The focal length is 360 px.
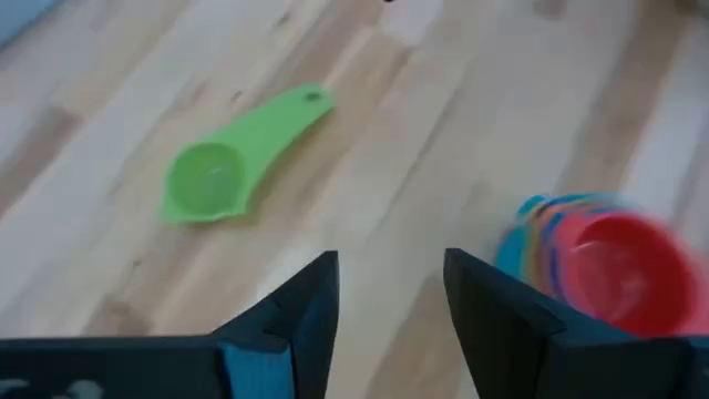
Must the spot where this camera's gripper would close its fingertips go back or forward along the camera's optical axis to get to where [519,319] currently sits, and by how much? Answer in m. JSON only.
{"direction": "back", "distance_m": 0.044}

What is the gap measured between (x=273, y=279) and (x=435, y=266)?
0.336 feet

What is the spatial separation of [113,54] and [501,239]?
310 mm

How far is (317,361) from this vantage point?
2.98 inches

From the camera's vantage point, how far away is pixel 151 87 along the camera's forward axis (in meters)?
0.260

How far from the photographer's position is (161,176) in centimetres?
24.1

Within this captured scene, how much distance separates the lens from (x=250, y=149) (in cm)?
22.6

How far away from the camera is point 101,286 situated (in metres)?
0.221

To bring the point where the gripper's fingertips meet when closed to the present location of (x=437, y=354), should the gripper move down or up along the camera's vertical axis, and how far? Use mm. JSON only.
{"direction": "down", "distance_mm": 71}

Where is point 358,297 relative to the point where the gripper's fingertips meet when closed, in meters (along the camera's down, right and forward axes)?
(0.039, -0.010, 0.112)

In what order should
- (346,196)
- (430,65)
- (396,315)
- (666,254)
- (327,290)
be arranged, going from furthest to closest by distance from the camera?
1. (430,65)
2. (346,196)
3. (396,315)
4. (666,254)
5. (327,290)

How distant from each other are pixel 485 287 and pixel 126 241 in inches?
9.15

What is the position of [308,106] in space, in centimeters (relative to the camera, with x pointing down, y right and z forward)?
(-6.6, -3.4, 24.6)

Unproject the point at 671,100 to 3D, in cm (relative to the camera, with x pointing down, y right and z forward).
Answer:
(-7.6, 23.2, 26.2)

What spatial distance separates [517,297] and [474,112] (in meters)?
0.210

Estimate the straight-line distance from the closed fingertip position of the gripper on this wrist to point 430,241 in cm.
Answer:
12.7

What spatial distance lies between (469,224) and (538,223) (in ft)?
0.192

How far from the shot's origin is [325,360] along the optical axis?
0.084m

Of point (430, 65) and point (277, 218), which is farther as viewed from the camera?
point (430, 65)

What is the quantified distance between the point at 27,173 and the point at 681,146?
0.454 m

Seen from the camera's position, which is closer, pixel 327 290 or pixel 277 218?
pixel 327 290

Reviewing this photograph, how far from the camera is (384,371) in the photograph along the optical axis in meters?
0.210

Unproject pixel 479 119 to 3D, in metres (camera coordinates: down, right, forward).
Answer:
(-0.060, 0.087, 0.256)

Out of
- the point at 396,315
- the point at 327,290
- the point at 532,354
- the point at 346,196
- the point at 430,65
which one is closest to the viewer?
the point at 532,354

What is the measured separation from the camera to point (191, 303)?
21.9 centimetres

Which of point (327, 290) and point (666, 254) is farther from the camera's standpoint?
point (666, 254)

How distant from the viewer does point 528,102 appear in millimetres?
260
